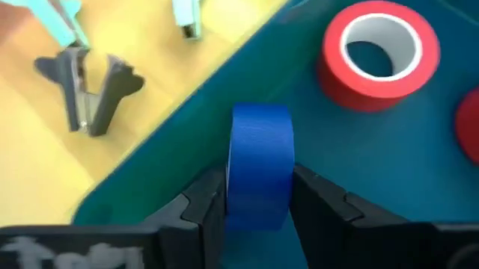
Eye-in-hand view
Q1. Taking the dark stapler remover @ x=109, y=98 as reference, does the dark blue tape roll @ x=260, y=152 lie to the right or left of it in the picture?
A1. right

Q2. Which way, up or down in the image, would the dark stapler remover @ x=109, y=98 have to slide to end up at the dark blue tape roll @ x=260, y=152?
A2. down

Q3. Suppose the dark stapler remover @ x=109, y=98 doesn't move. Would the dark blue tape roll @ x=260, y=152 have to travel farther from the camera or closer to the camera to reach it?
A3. farther

